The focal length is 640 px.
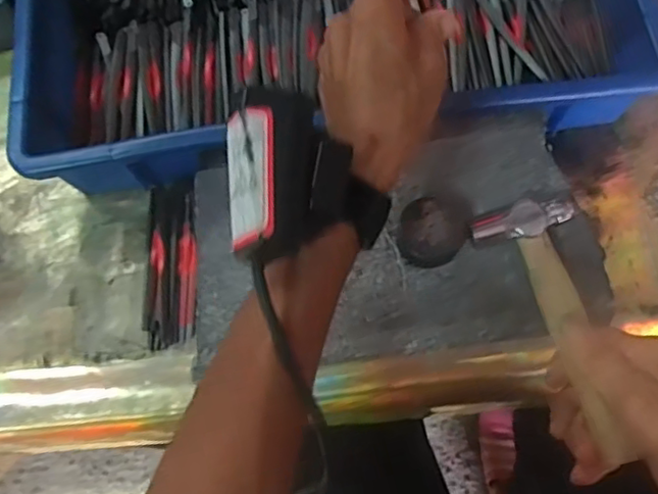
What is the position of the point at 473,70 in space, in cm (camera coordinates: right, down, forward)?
(10.2, -12.4, 44.3)

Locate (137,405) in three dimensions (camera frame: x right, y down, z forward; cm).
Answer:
(-12.7, 10.6, 43.1)

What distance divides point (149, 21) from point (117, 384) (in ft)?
0.862

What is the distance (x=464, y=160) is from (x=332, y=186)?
0.165 metres

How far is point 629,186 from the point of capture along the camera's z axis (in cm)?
44.1

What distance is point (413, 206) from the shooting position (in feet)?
1.226

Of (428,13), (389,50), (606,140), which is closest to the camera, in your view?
(389,50)

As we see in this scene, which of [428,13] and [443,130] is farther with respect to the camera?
[443,130]

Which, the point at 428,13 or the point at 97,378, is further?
the point at 97,378

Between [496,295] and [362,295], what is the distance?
3.10 inches

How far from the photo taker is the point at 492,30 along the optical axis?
17.59 inches

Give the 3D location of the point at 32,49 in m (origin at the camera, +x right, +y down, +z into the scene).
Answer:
(-0.197, -0.131, 0.433)

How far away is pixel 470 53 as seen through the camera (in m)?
0.446

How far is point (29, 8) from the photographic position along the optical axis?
444mm

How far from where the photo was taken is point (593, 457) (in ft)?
1.084

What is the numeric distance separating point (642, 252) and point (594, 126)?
0.329 feet

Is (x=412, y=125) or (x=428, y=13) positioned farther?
(x=428, y=13)

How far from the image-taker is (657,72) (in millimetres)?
391

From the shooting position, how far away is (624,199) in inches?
17.31

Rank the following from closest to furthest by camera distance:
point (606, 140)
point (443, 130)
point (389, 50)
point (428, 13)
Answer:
point (389, 50)
point (428, 13)
point (443, 130)
point (606, 140)

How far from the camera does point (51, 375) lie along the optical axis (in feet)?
1.418

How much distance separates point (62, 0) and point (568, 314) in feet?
1.367

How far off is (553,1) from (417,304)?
248 mm
